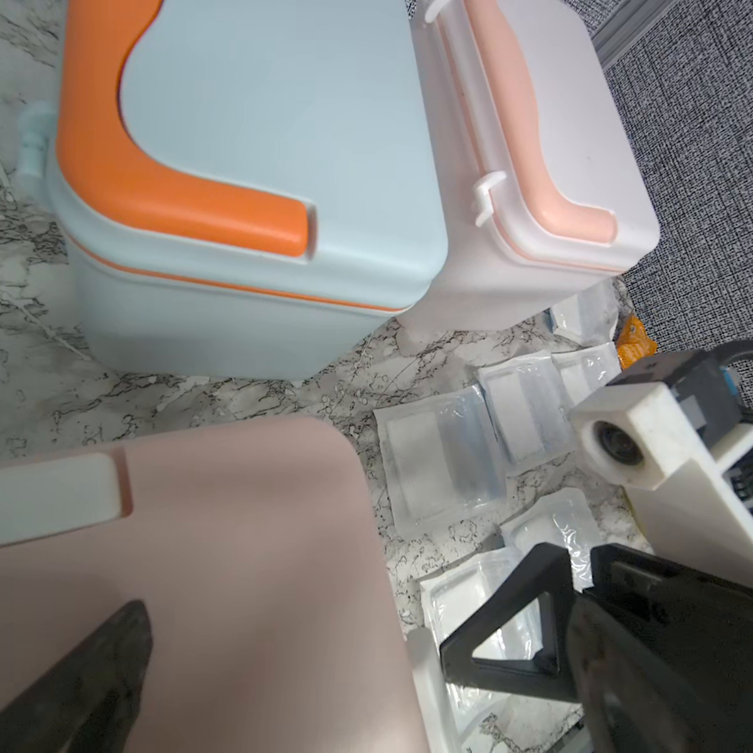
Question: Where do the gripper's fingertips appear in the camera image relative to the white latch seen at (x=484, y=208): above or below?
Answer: The gripper's fingertips appear below the white latch seen at (x=484, y=208) in the camera image.

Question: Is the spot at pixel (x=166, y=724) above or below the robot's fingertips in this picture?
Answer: The spot at pixel (x=166, y=724) appears below the robot's fingertips in the picture.

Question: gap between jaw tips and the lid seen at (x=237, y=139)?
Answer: 0.143 m away.

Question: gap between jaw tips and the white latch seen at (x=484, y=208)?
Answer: 0.233 m away.

